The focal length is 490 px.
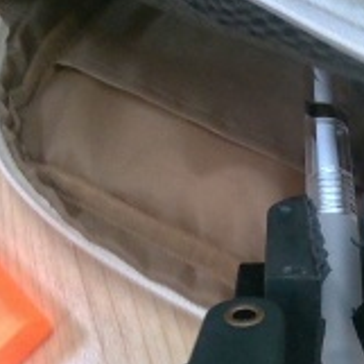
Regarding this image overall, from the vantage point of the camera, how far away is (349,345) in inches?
3.19

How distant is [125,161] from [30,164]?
1.22 inches

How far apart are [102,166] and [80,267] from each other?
0.034m

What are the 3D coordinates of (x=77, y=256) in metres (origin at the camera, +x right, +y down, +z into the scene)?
(-0.031, 0.023, 0.162)

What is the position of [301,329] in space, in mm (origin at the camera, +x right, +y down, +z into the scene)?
(18, 22, 72)

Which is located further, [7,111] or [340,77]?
[7,111]

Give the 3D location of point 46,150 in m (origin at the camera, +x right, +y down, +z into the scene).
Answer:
(-0.044, -0.010, 0.180)

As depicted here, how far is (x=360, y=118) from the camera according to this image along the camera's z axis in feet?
0.506

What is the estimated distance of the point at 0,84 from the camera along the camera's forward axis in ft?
0.587

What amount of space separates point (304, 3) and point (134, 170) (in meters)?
0.093

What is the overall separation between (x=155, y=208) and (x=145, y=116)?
0.119 ft

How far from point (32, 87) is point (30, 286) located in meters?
0.071

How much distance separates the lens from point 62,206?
17.1 centimetres

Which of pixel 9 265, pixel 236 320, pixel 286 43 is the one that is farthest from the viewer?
pixel 9 265

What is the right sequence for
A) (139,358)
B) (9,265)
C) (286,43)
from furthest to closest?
(9,265) → (139,358) → (286,43)

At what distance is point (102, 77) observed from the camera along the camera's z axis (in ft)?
0.615

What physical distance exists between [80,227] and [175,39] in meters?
0.077

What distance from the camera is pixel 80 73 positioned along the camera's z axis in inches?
7.60

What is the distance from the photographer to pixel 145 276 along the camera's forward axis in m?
0.153

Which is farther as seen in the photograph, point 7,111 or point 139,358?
point 7,111

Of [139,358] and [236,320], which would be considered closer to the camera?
[236,320]

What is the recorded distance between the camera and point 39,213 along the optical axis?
173mm

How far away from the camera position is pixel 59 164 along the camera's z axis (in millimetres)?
177
